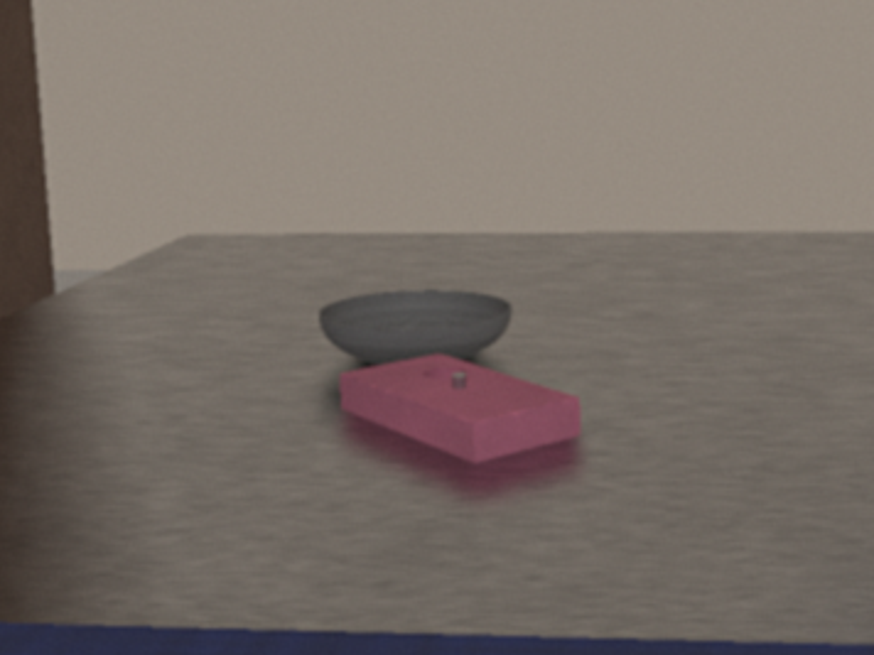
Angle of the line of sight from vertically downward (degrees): 77
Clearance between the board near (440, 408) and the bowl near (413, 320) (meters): 0.018
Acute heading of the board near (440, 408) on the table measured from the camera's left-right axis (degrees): 55
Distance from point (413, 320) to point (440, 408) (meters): 0.233
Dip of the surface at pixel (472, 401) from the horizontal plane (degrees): 1
